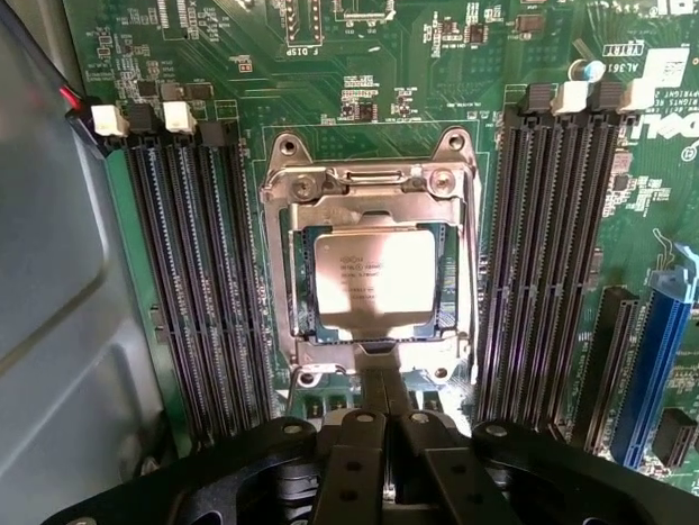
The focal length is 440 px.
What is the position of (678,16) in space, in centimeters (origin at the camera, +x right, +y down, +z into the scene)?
(10.1, -7.6, 13.6)

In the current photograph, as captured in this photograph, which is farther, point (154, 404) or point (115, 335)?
point (154, 404)

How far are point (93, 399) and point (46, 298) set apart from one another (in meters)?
0.041

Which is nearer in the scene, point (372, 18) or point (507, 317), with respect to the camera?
point (372, 18)

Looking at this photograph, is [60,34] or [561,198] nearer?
[60,34]

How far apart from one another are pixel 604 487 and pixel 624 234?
11.4 centimetres

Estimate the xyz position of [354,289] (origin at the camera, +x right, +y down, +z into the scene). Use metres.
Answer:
(0.002, 0.010, 0.160)

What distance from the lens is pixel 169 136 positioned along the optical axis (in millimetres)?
133

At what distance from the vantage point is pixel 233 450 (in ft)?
0.312

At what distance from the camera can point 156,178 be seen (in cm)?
14.8

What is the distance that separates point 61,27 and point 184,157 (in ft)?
0.163

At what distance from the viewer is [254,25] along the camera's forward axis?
0.437 feet

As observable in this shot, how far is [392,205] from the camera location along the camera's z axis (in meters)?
0.150

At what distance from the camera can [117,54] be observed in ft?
0.444

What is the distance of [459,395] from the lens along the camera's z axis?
0.192m

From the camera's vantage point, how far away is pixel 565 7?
13.3 centimetres

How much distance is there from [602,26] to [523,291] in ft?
0.299
